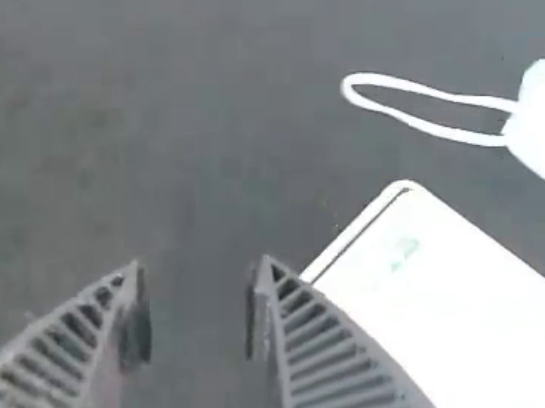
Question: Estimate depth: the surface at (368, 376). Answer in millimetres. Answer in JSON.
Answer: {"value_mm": 103}

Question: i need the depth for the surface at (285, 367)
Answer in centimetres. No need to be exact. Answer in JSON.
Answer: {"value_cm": 11}

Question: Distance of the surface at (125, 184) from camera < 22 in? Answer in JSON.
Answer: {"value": true}

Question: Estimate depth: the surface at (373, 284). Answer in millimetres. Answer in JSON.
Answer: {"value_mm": 253}

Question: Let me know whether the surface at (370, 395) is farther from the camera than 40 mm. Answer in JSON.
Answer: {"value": true}

